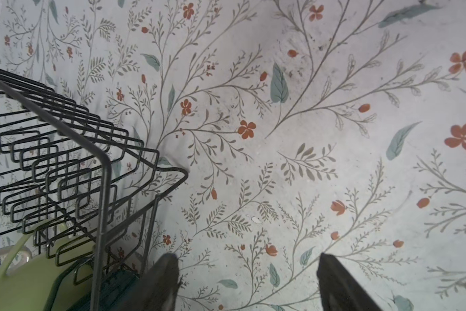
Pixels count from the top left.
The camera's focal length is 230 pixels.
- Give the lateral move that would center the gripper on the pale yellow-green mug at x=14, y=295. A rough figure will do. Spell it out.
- Left by two hundred forty-nine millimetres
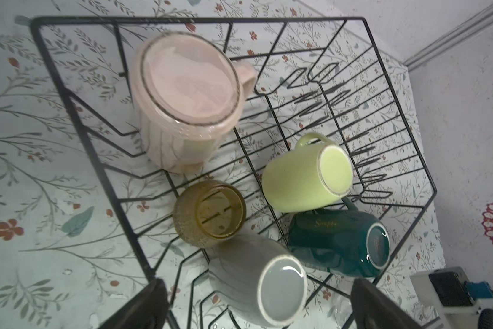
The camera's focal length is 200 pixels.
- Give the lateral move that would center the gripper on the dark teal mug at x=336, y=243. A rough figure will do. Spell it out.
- Right by eighty-nine millimetres
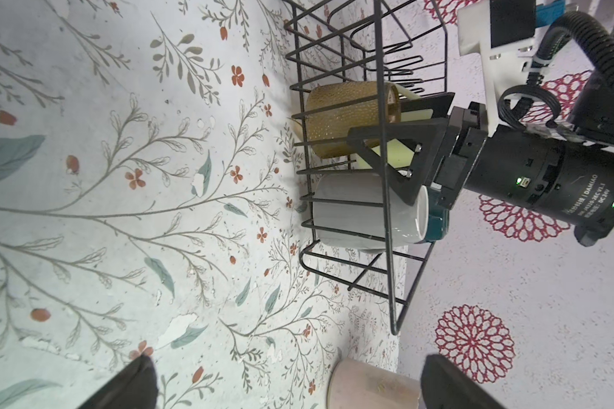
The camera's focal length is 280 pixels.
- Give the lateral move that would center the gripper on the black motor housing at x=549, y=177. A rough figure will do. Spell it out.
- Right by one hundred ninety-eight millimetres
